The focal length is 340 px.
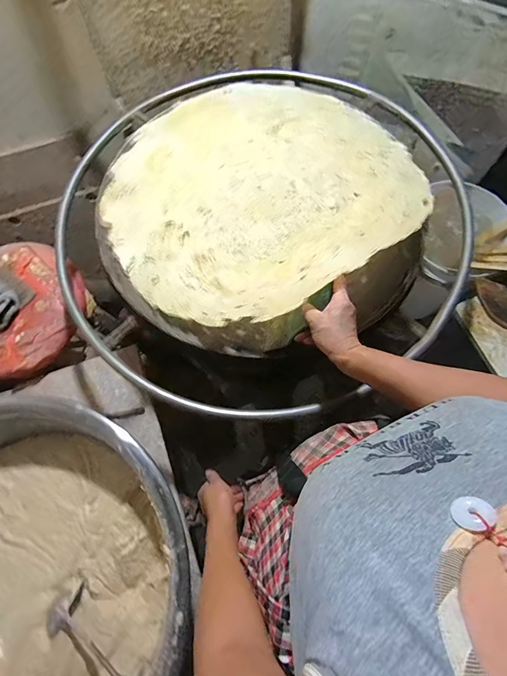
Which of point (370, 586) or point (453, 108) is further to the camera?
point (453, 108)

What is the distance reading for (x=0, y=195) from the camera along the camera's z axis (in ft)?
3.308

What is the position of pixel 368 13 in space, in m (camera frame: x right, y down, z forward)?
(0.271, -0.767, 0.803)

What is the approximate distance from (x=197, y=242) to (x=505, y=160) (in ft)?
3.765

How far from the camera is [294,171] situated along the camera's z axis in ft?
2.267

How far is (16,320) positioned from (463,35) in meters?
1.168

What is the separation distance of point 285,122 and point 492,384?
2.371ft

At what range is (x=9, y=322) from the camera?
29.52 inches

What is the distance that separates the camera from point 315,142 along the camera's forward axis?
0.709 meters

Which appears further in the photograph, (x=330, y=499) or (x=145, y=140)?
(x=145, y=140)

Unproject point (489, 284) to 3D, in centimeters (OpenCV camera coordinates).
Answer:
(53.8, -12.1, 77.5)

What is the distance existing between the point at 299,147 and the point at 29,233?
0.910m

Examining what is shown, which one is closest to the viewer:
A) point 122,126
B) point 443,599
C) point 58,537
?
point 443,599

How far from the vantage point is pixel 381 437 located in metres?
0.283

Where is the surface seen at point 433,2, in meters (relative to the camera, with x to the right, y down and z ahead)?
(0.383, -0.715, 0.725)

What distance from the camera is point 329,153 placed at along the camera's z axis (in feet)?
2.302

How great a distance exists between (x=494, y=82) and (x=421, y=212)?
1.678ft

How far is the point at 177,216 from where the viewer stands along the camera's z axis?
2.144 ft

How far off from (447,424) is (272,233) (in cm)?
47.1

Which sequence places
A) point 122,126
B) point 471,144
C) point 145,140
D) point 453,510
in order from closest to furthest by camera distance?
point 453,510 → point 145,140 → point 122,126 → point 471,144

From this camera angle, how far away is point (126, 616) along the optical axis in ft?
1.968

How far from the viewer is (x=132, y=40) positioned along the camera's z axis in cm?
79.0

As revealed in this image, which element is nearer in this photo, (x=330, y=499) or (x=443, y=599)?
(x=443, y=599)
